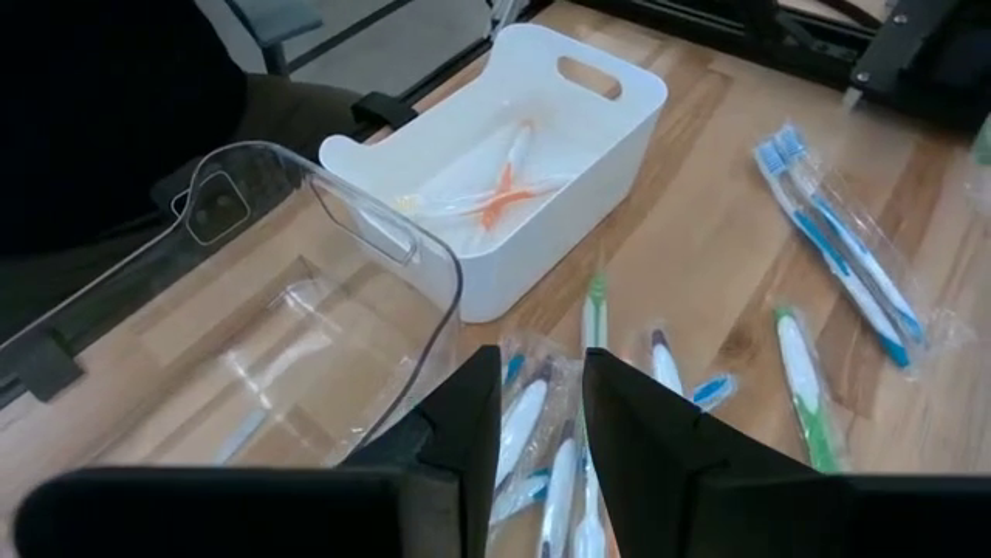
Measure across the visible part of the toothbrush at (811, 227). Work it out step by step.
Physical size ≈ 18.3 cm
Opposite edges: (757, 145), (903, 366)
Size in pixels = √((903 − 757)² + (366 − 145)²) = 265 px
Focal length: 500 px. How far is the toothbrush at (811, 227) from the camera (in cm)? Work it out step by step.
Depth = focal length × physical size / size in pixels = 500 × 18.3 / 265 = 34.5 cm
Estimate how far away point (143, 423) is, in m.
0.29
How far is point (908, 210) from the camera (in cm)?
35.5
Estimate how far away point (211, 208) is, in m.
0.34
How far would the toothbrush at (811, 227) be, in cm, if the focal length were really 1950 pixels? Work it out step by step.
Depth = focal length × physical size / size in pixels = 1950 × 18.3 / 265 = 134.7 cm
